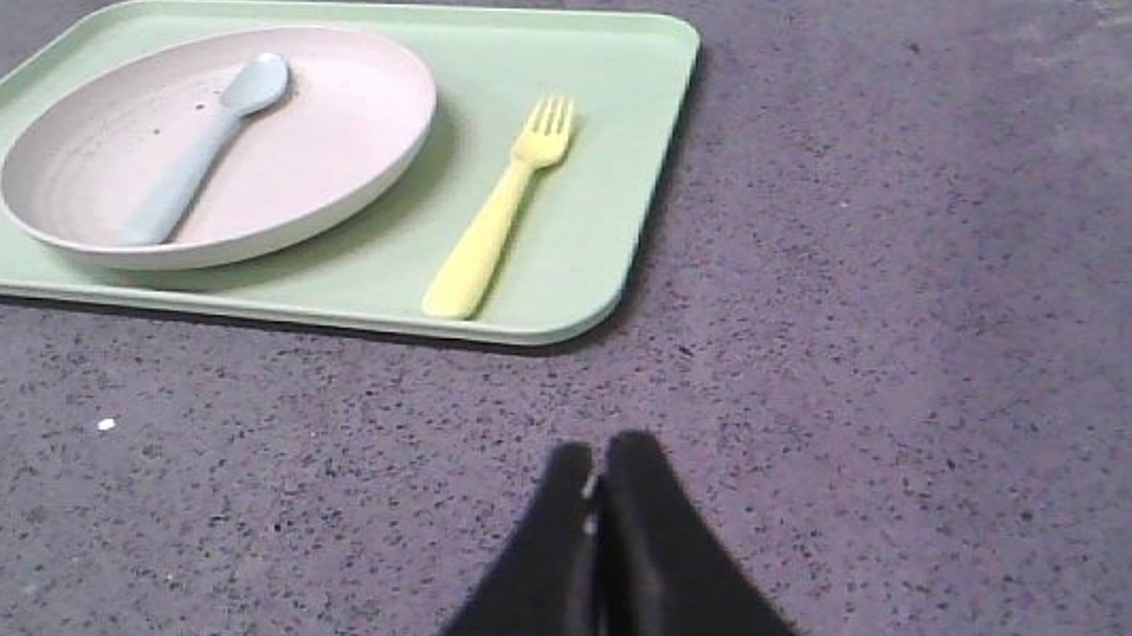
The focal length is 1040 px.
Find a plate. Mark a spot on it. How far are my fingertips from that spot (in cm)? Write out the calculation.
Where the fingertips would meet: pixel (624, 518), depth ≈ 11.7 cm
Plate: pixel (313, 158), depth ≈ 50.1 cm
Forward = object depth - fingertip depth = 50.1 - 11.7 = 38.4 cm
Right of the fingertips ≈ -13.9 cm
Down from the fingertips ≈ -6.6 cm
Total distance = sqrt(forward^2 + right^2 + down^2) = sqrt(38.4^2 + (-13.9)^2 + (-6.6)^2) = 41.4 cm
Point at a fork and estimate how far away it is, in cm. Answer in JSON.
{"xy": [456, 292], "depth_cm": 40.9}
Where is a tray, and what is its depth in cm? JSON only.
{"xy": [356, 277], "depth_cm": 43.2}
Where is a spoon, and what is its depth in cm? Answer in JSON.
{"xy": [256, 86], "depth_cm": 54.8}
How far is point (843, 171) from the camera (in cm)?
47.1
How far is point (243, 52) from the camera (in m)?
0.570
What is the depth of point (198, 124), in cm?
53.8
